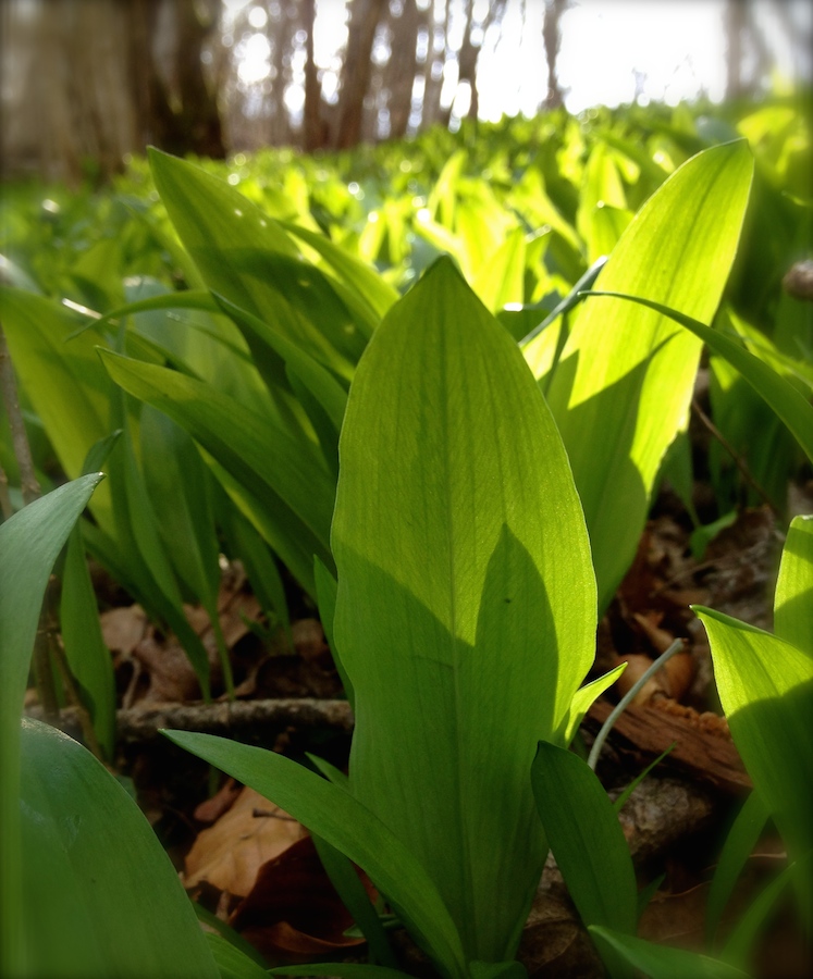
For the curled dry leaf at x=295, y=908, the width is 27 mm.
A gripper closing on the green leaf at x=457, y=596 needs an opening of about 51 mm.
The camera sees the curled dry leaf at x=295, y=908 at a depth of 329 mm.
